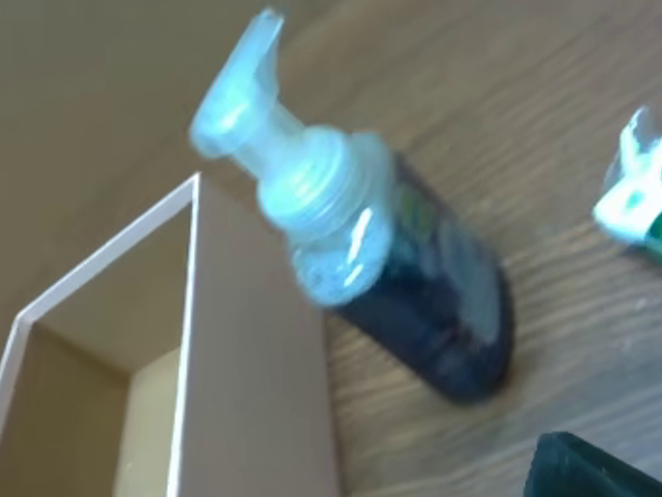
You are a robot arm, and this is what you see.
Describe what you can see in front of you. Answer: A bottle with a pale pump top and dark contents is on a brown wood-grain surface, next to an open, empty-looking box. Part of a white and green item shows at the right edge, and something dark pokes in at the bottom right. The view is tilted and somewhat blurry.
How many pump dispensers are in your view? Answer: Just one
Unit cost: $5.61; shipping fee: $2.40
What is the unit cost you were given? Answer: $5.61
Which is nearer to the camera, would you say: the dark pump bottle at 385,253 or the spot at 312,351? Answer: the dark pump bottle at 385,253
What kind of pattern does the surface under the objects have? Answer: It has a streaky brown wood-grain pattern.
